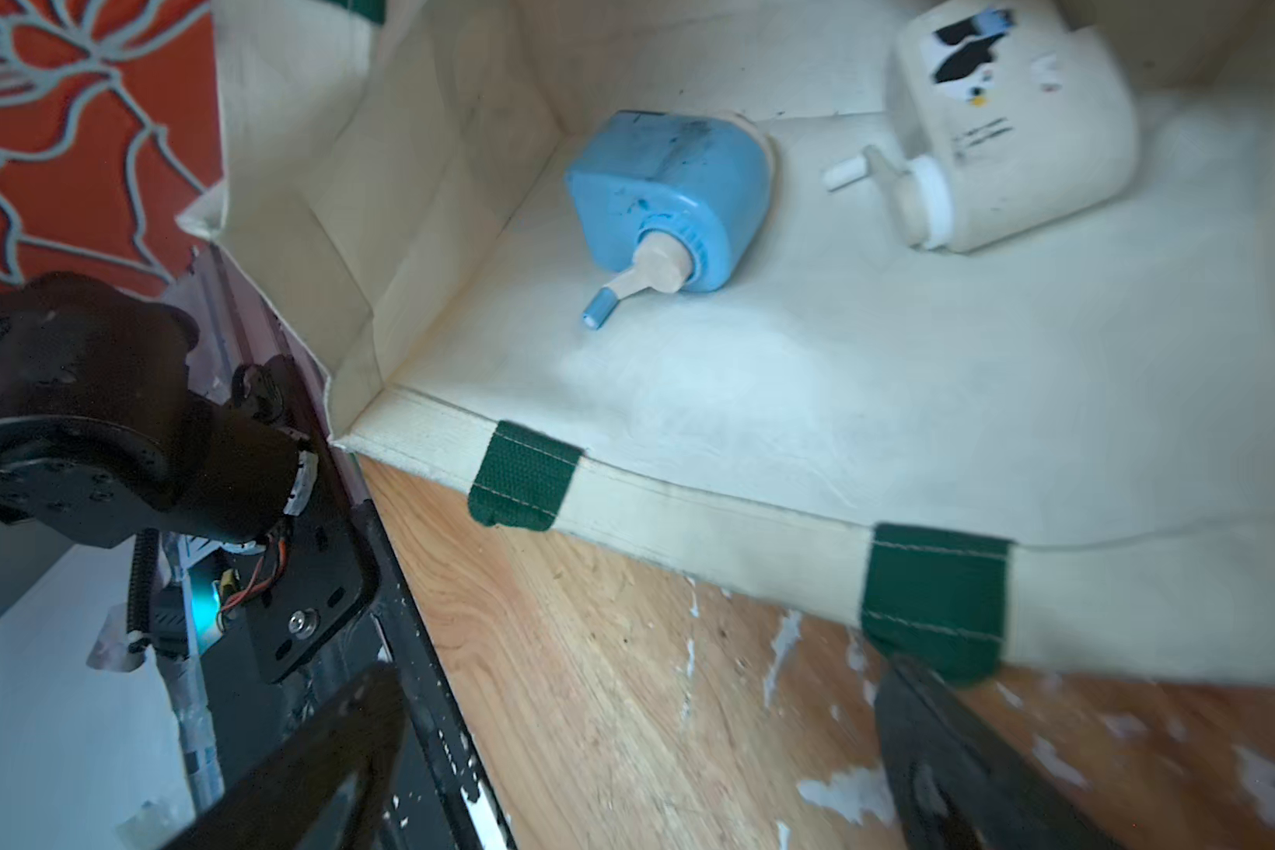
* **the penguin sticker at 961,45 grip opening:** 2.5 centimetres
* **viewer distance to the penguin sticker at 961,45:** 19.4 centimetres
